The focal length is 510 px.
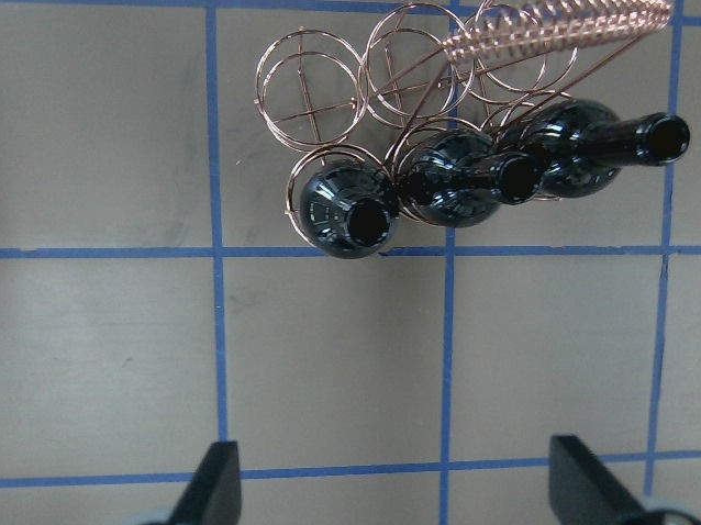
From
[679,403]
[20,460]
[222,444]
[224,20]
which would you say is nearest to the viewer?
[222,444]

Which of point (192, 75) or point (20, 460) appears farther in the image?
point (20, 460)

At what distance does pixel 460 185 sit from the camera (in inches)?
12.65

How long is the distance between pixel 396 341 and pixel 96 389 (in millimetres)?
311

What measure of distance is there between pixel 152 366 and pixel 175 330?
4.5cm

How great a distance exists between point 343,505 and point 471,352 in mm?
219

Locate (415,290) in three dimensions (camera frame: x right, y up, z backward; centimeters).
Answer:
(6.8, -2.9, -52.9)

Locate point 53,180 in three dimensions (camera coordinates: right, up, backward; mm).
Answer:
(-286, 79, -491)

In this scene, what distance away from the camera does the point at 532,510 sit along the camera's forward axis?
57.2 cm

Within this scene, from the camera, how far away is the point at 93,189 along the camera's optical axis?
1.623 ft

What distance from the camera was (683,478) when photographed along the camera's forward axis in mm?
580

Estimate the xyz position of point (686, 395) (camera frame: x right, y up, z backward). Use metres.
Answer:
(0.379, -0.151, -0.567)

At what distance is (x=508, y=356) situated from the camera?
0.546 m

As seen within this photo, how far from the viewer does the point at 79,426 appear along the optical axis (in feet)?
1.722

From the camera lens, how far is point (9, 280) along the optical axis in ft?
1.643

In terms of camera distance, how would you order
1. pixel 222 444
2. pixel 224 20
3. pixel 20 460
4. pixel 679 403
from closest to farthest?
pixel 222 444, pixel 224 20, pixel 20 460, pixel 679 403

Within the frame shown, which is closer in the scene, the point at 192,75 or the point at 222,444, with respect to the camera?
the point at 222,444

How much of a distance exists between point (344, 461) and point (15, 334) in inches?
14.15

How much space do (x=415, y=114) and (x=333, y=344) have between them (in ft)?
0.812

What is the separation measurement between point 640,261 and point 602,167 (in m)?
0.259

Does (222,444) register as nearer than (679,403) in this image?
Yes

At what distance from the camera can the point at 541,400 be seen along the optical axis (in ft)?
1.822

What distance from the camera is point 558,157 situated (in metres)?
0.352
